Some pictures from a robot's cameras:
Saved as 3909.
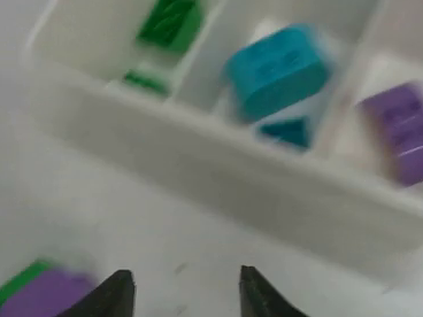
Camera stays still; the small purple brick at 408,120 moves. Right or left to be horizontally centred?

left

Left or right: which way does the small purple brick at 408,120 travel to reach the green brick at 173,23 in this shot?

left

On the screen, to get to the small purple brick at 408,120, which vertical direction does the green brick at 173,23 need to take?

down

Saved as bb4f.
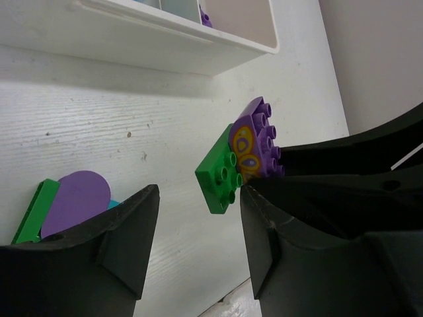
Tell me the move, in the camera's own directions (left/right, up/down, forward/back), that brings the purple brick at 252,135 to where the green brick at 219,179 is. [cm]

2.0 cm left, then 2.6 cm down, then 1.0 cm back

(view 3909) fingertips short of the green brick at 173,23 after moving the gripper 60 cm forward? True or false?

false

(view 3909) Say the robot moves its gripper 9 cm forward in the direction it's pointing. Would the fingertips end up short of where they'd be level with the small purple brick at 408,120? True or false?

true

